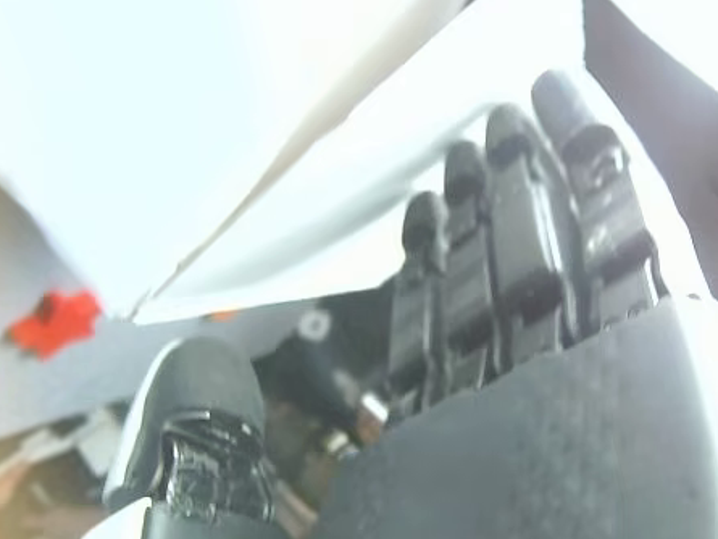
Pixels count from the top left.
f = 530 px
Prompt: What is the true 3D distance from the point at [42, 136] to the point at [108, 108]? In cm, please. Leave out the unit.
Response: 2.2

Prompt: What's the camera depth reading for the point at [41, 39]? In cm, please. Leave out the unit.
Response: 15.3

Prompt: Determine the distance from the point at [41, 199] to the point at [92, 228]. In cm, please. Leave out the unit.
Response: 1.8

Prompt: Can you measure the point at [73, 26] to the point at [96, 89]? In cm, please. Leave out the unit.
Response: 1.8

